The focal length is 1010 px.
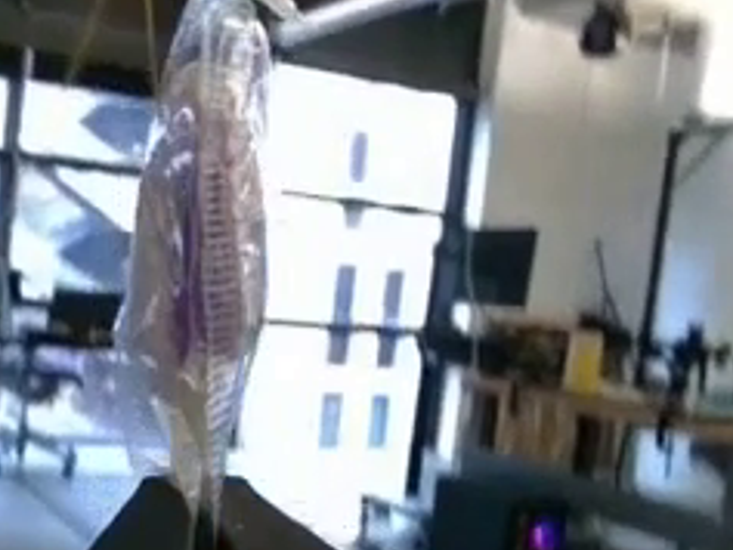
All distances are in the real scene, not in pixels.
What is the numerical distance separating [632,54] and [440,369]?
1943 millimetres

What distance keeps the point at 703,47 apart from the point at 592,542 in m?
2.640

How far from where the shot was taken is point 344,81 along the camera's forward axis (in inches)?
200.37

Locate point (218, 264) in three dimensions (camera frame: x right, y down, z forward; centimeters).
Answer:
(-1.5, -0.1, 10.4)

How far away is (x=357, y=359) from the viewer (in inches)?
201.40

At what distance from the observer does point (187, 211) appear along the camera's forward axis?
104 millimetres

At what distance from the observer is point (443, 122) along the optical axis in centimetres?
533.6

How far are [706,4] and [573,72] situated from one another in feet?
2.136

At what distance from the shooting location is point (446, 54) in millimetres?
5356

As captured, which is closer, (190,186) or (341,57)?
(190,186)

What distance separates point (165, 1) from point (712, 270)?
2569 mm

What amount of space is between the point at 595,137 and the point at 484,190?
55.5 cm

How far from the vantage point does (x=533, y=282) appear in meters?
4.637

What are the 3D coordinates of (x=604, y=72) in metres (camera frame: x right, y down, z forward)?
(1.054, -0.929, 5.177)

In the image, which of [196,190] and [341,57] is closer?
[196,190]

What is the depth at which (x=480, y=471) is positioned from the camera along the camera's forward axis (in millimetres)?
3516

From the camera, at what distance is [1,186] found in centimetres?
430.0

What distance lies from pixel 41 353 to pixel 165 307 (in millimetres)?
4007

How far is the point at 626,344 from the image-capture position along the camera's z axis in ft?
12.920

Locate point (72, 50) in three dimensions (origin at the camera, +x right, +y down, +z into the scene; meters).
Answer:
(-1.299, -1.006, 4.402)
